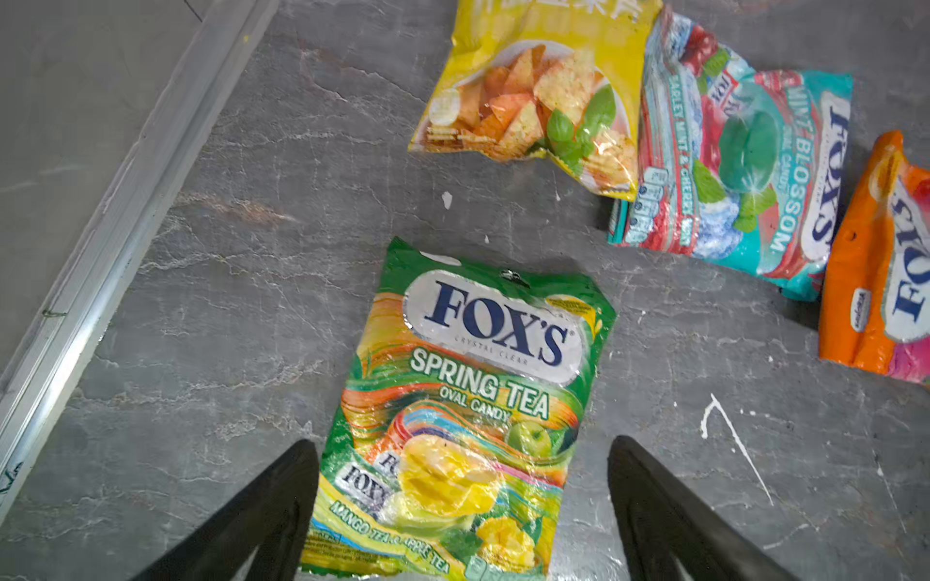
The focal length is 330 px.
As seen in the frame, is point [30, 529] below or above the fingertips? below
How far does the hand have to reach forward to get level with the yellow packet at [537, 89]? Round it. 0.13 metres
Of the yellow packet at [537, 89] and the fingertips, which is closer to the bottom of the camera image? the fingertips
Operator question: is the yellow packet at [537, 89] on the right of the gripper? yes
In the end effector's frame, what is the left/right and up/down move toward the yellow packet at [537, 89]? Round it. 0.04 metres right and 0.09 metres up
